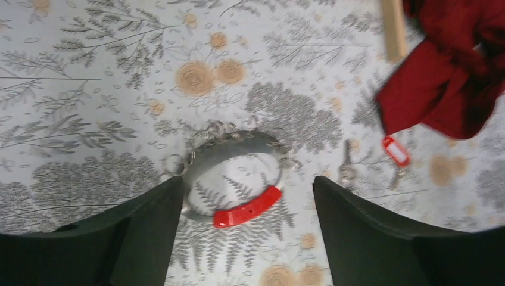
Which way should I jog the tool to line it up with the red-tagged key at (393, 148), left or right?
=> Right.
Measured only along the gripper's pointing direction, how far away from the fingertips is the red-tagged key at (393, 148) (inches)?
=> 5.5 inches.
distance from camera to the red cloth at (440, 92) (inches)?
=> 14.9 inches.
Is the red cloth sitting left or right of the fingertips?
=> Right.
